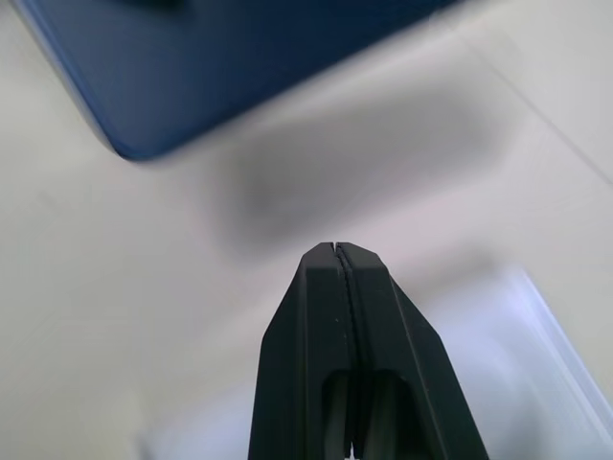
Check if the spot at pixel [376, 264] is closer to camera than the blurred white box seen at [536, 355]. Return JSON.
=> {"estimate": true}
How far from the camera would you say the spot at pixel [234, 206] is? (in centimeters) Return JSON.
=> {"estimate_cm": 17.2}
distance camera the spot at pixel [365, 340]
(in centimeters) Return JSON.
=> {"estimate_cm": 6.2}
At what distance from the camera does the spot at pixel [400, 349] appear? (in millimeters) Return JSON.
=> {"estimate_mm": 61}
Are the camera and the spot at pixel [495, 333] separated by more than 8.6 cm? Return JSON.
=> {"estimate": true}
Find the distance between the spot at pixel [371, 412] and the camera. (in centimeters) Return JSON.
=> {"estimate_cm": 6.2}
